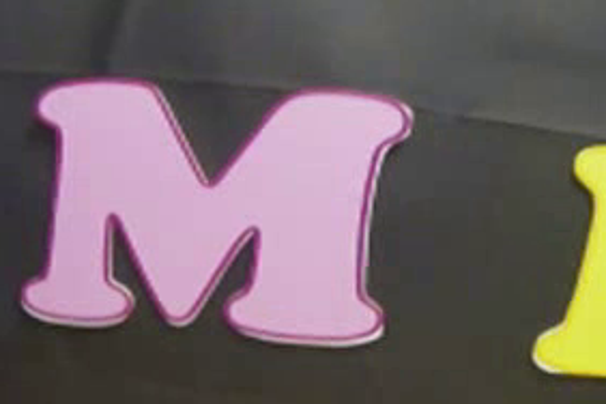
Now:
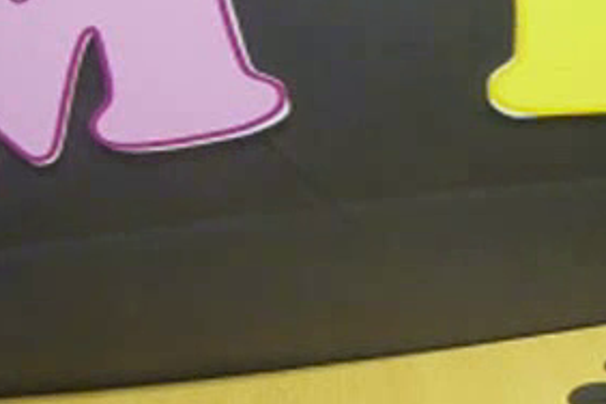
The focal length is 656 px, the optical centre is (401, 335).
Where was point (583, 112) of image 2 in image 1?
[601, 374]
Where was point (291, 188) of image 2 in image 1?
[360, 387]
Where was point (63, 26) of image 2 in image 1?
[233, 219]
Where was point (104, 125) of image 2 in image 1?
[236, 309]
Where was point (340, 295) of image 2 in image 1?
out of view
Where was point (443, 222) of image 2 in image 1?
out of view
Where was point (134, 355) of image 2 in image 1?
out of view
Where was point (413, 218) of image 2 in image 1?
out of view
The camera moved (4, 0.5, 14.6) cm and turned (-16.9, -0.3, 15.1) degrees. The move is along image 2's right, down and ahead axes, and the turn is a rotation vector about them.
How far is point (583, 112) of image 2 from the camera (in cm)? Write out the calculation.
Match in image 1: (601, 374)
Lens distortion: too large to triangulate
Depth by eye ≈ 47.3 cm
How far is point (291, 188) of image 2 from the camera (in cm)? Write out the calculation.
Match in image 1: (360, 387)
Lens distortion: too large to triangulate
Depth by eye ≈ 49.6 cm
